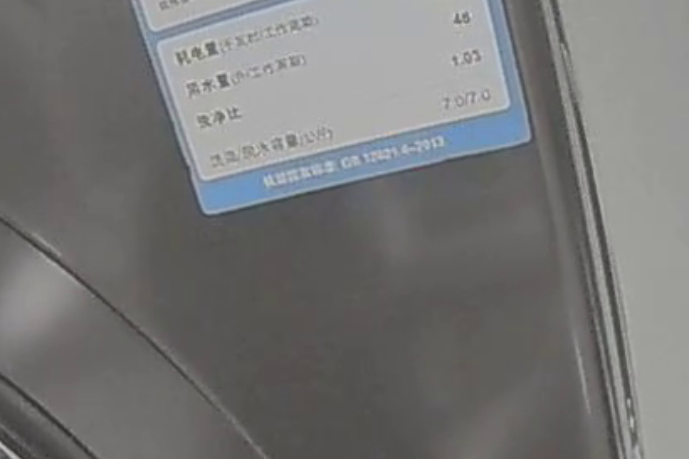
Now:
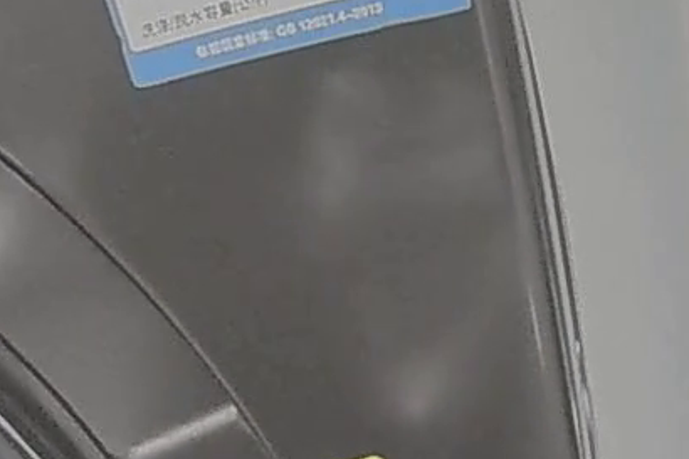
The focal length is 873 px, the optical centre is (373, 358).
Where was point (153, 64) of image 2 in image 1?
[222, 193]
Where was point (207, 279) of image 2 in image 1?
[273, 392]
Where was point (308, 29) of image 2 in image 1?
[371, 160]
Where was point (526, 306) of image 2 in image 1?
[583, 420]
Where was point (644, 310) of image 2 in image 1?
out of view
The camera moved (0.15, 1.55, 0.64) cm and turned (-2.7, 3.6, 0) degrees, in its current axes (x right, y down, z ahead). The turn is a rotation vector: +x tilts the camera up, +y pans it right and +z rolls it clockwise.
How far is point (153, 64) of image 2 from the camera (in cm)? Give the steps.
In image 1: (222, 193)
Lens distortion: too large to triangulate
Depth ≈ 16.2 cm
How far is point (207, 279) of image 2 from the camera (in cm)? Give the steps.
In image 1: (273, 392)
Lens distortion: small
With the camera's turn undone = (273, 392) rotated by (2.7, -3.6, 0) degrees = (217, 351)
Shift in y = 351 - 279 = 72 px
Pixels from centre = 351 - 358 = -7 px
Depth = (focal length · move down - pixels from centre · move ahead) / shift = (873 · 1.55 - (-7) · 0.64) / 72 = (1353.15 - (-4.48)) / 72 = 1357.63 / 72 = 18.9 cm
